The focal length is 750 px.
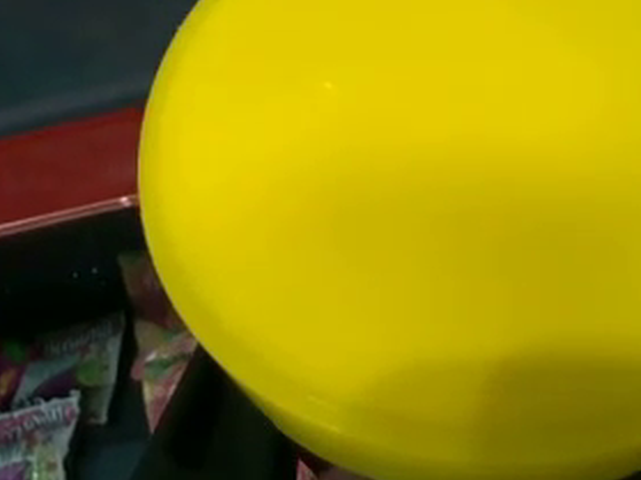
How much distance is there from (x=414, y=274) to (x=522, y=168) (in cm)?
1.5

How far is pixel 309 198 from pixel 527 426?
0.095 ft

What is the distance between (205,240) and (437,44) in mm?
31

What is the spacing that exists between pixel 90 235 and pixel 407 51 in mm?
695

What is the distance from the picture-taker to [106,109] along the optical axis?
292 millimetres

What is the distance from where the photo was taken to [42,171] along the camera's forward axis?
0.982ft

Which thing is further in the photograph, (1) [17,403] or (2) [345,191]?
(1) [17,403]

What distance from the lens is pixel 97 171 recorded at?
11.68 inches

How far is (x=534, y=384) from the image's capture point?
64 mm

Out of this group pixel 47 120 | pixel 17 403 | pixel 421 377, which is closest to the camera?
pixel 421 377

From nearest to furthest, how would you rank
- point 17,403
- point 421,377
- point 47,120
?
point 421,377, point 47,120, point 17,403

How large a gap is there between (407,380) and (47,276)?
75.0 cm

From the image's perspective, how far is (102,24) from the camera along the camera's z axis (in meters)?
0.352

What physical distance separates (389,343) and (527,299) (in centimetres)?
1.3

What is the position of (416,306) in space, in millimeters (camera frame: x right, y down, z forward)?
(9, 6, 67)

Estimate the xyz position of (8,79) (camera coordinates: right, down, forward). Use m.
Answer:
(-0.131, -0.068, 0.328)

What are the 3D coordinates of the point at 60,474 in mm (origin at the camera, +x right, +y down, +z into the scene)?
(-215, 197, 631)

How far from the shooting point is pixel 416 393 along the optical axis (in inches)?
2.55

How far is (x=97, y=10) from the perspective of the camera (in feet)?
1.193

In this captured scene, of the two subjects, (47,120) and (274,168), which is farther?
(47,120)

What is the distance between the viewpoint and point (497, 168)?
7.0cm

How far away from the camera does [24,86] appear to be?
0.317m
